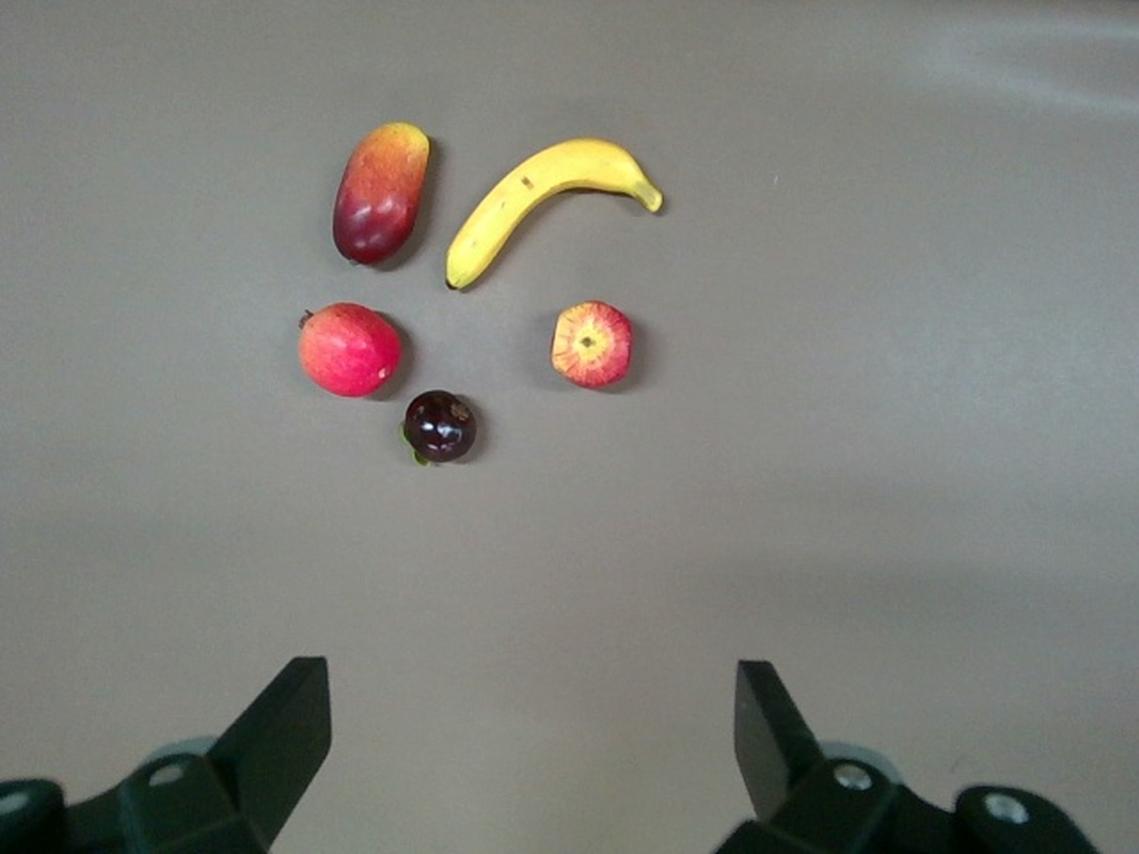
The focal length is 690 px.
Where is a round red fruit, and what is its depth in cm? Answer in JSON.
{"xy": [349, 347], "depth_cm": 55.3}
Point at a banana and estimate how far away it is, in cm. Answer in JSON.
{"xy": [575, 164], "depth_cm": 55.9}
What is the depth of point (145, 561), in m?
0.64
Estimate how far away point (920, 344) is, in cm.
57.8
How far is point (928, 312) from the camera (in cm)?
57.6
